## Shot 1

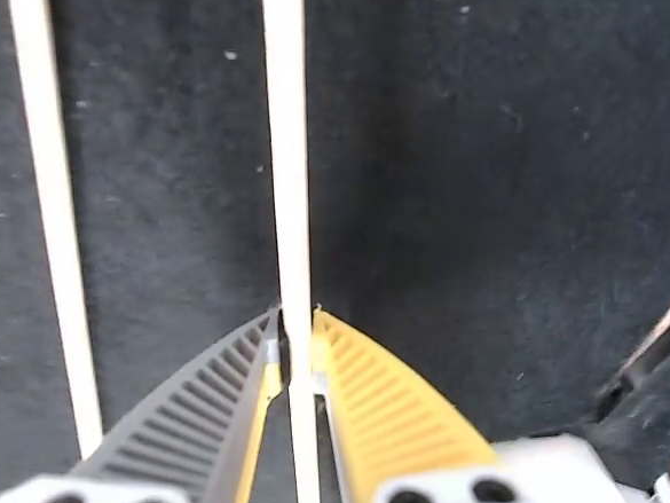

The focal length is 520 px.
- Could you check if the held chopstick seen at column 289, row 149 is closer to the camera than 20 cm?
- Yes
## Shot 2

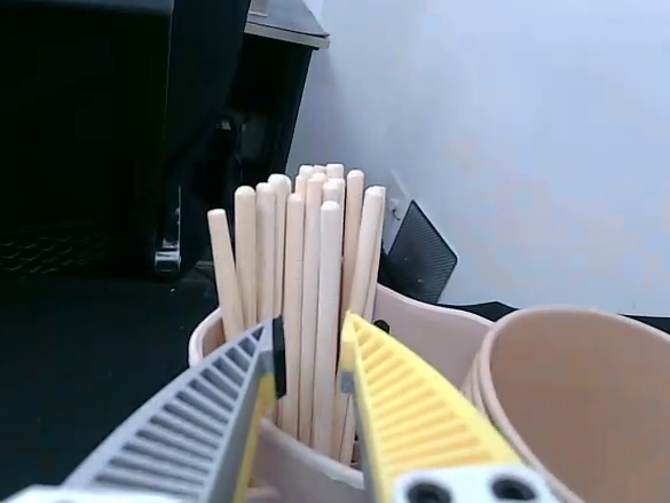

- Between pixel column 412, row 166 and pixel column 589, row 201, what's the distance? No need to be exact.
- About 50 cm
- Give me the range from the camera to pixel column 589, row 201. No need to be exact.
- About 83 cm
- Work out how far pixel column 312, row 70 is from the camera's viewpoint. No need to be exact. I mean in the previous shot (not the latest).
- About 11 cm
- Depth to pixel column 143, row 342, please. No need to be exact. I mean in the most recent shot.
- About 34 cm
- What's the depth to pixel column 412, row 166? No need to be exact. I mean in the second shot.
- About 127 cm
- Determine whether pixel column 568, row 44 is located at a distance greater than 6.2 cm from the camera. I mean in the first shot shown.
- Yes
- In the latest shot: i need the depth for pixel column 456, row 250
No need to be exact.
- About 113 cm
